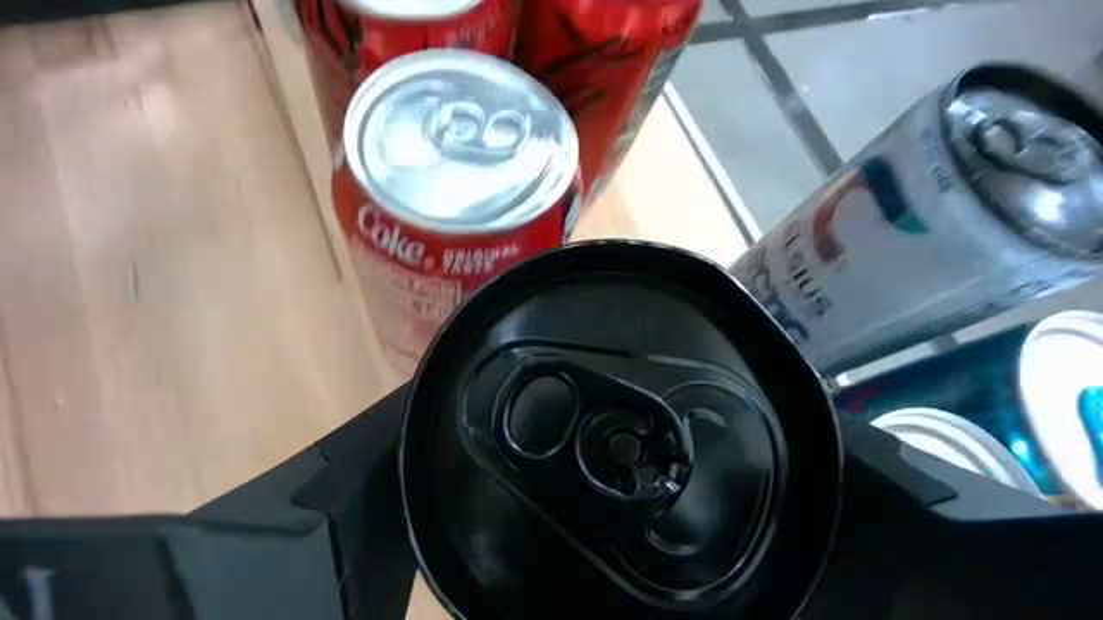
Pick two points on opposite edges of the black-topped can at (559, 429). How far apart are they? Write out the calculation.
Physical size ≈ 5.9 cm
Endpoints: (404, 429), (836, 429)
Apparent size = 836 - 404 = 432 px
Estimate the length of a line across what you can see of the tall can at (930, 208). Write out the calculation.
Physical size ≈ 5.1 cm
Endpoints: (873, 143), (1016, 306)
Apparent size = √((1016 - 873)² + (306 - 143)²) = 217 px
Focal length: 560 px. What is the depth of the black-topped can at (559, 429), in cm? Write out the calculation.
Distance from the camera = focal length × physical size / apparent size = 560 × 5.9 / 432 = 7.6 cm
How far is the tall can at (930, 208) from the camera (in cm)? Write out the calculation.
Distance from the camera = focal length × physical size / apparent size = 560 × 5.1 / 217 = 13.2 cm
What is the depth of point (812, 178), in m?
1.52
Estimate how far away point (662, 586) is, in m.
0.07
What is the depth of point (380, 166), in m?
0.13
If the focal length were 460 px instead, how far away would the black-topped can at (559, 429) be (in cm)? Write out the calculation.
Distance from the camera = focal length × physical size / apparent size = 460 × 5.9 / 432 = 6.3 cm
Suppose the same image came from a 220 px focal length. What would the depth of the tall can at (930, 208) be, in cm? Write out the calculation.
Distance from the camera = focal length × physical size / apparent size = 220 × 5.1 / 217 = 5.2 cm
